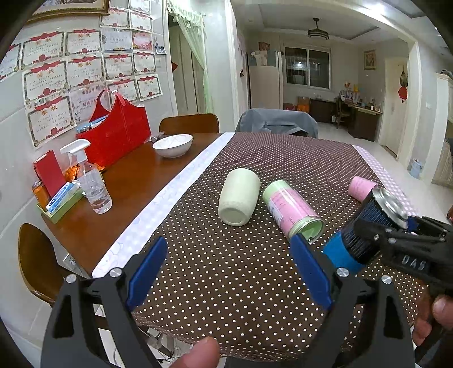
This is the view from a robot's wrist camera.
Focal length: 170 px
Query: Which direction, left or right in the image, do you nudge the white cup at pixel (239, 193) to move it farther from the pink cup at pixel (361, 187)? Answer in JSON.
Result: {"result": "left"}
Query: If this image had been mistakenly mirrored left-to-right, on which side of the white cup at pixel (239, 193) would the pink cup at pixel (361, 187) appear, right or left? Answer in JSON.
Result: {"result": "left"}
